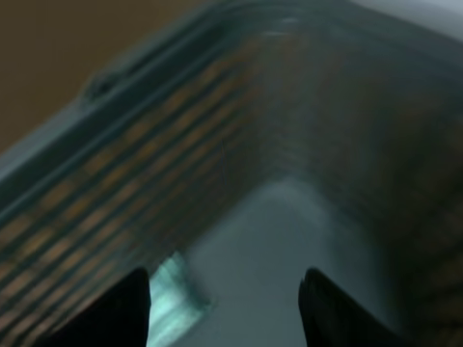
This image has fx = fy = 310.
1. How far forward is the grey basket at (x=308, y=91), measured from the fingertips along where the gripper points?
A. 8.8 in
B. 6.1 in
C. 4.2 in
A
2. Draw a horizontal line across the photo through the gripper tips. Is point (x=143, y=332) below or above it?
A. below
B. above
A
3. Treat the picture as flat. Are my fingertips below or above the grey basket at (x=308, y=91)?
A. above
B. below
B
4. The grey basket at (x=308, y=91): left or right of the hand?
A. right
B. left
A
